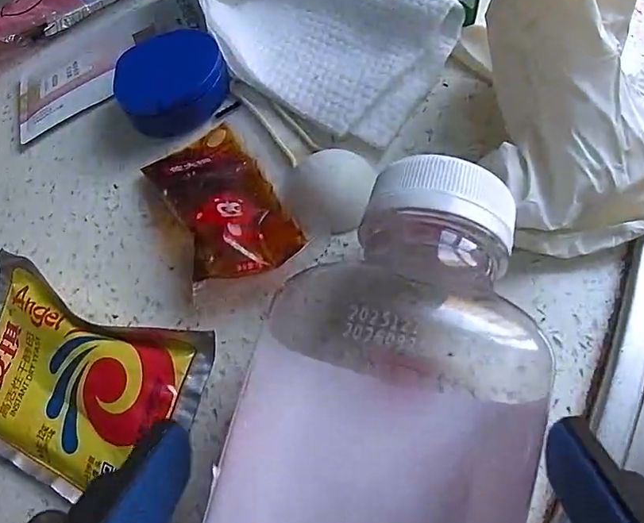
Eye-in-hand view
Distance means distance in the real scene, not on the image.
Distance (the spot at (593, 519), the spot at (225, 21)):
0.202 metres
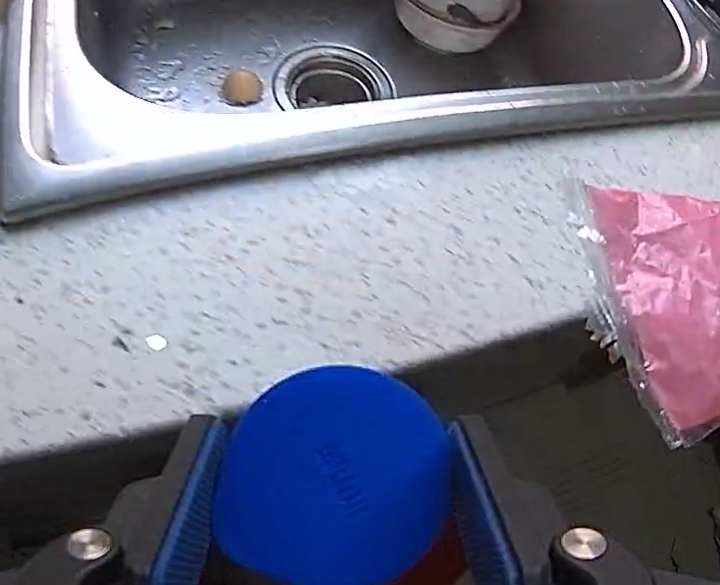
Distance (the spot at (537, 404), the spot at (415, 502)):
0.966 metres
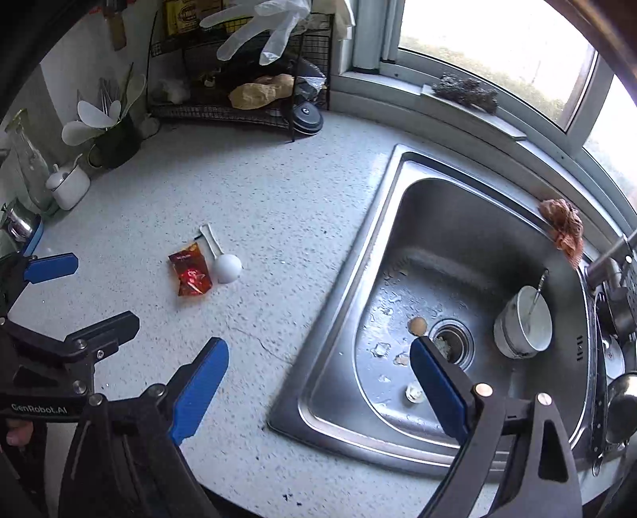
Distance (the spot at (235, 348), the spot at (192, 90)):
0.502 metres
